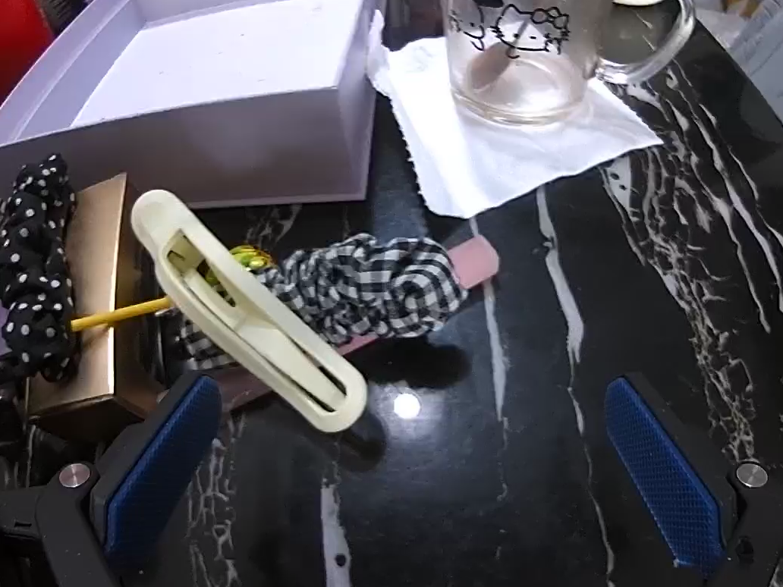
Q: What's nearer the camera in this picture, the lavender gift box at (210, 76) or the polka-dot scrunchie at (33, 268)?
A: polka-dot scrunchie
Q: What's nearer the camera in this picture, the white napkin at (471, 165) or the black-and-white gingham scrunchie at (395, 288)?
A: black-and-white gingham scrunchie
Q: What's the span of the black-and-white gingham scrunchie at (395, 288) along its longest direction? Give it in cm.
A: 5.3
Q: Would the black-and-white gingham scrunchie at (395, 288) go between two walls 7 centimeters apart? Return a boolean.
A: True
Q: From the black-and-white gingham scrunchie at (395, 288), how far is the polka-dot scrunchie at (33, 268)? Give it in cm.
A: 12.4
